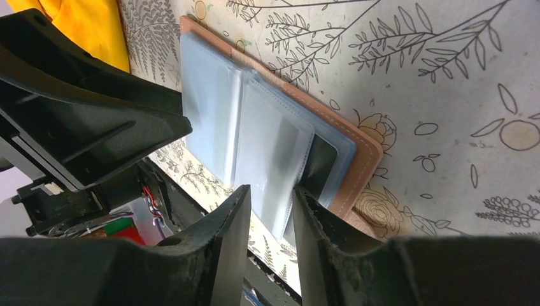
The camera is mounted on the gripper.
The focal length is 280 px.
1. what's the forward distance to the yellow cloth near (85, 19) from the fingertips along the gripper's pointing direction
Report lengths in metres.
0.234
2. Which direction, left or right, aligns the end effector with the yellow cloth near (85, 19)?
left
